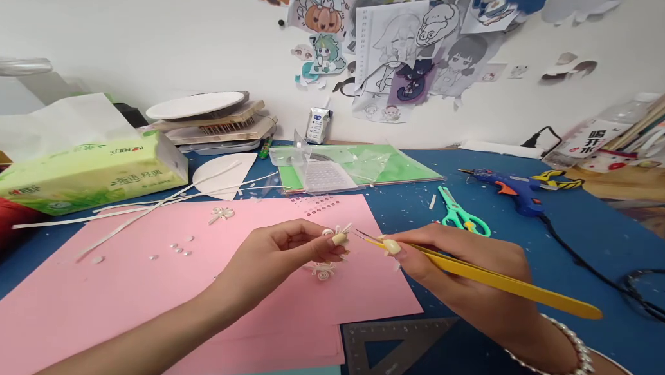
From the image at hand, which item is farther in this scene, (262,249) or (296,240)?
(296,240)

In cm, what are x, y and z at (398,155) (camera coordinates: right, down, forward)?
(14.7, -9.5, 47.2)

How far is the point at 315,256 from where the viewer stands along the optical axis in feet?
0.50

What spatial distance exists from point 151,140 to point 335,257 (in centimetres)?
32.5

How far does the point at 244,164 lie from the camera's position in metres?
0.39

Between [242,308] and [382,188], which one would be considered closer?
[242,308]

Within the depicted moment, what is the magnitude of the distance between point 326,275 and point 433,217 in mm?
201

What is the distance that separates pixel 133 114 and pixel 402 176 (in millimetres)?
643

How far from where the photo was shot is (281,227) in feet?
0.55

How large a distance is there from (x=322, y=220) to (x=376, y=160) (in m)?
0.19

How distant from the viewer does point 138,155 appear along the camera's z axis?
0.25 m

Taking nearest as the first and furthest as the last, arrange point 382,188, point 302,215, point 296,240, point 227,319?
point 227,319
point 296,240
point 302,215
point 382,188

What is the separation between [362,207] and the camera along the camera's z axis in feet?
1.03

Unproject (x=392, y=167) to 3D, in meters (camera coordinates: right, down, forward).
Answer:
(0.118, -0.053, 0.411)

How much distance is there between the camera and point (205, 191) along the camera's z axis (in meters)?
0.31

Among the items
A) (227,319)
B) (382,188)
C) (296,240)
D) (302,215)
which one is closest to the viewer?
(227,319)

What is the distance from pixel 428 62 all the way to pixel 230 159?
0.48 metres

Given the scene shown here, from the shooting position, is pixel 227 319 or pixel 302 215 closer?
pixel 227 319

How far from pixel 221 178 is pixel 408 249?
0.33 meters

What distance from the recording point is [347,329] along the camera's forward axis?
174mm

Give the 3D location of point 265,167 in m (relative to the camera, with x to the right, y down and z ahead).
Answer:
(-0.129, -0.050, 0.388)

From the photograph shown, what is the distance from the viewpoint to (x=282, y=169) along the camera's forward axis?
0.37m

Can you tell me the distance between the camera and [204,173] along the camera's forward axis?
34.7 centimetres
